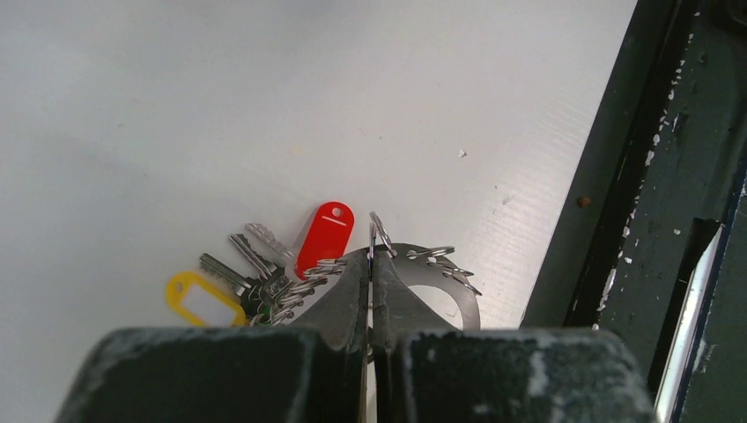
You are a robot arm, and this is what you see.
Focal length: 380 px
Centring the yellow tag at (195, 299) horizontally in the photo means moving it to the right.
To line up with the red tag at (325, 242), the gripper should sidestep left.
